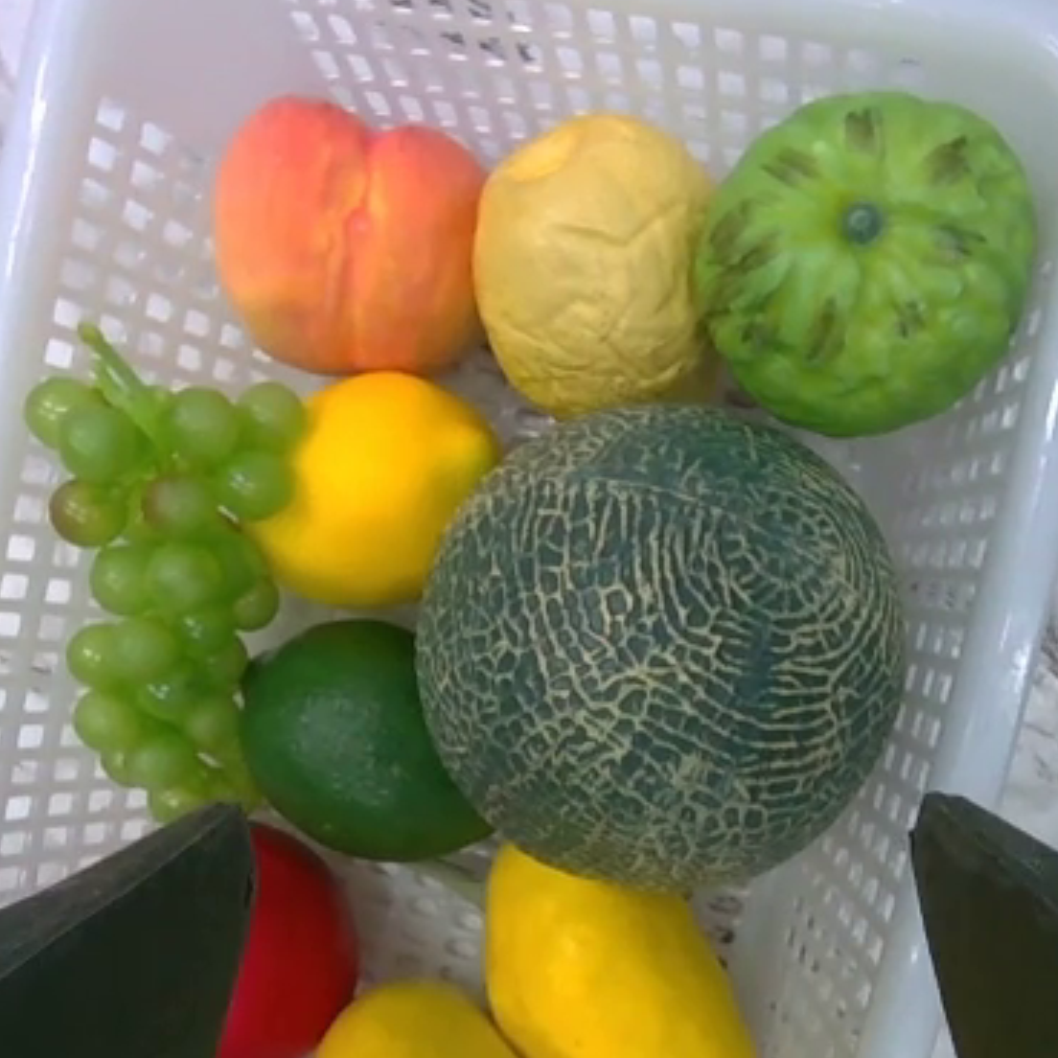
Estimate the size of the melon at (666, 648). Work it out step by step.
Real size ≈ 10.9 cm
Edges: (418, 648), (901, 648)
Apparent size = 901 - 418 = 483 px
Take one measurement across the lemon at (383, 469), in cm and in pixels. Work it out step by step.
Real size ≈ 6.6 cm
Edges: (325, 602), (422, 381)
Apparent size = sqrt((422 - 325)^2 + (602 - 381)^2) = 241 px
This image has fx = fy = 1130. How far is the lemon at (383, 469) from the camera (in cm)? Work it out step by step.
Depth = focal length * real size / apparent size = 1130 * 6.6 / 241 = 30.9 cm
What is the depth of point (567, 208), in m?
0.265
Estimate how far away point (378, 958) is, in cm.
36.2
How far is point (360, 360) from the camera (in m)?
0.309
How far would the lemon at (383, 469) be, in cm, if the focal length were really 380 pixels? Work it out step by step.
Depth = focal length * real size / apparent size = 380 * 6.6 / 241 = 10.4 cm
